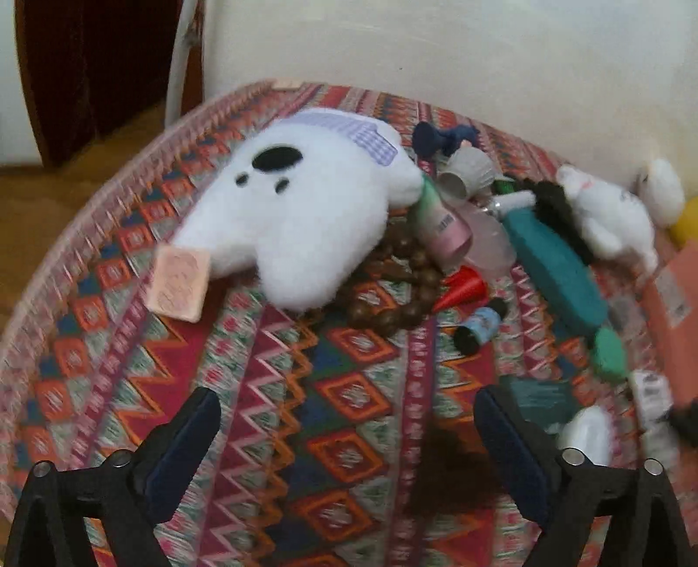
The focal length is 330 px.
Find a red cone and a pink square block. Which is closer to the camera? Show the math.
Red cone: at (463, 290), depth ≈ 25.4 cm
Pink square block: at (177, 284), depth ≈ 17.8 cm
Compare the depths: 17.8 < 25.4
Closer to the camera: pink square block
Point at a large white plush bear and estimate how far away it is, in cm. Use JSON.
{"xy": [301, 214], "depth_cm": 17.9}
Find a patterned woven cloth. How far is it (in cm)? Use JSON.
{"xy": [349, 393], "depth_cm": 20.1}
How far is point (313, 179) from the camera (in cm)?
18.8
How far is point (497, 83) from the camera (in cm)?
56.0
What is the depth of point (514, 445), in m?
0.068
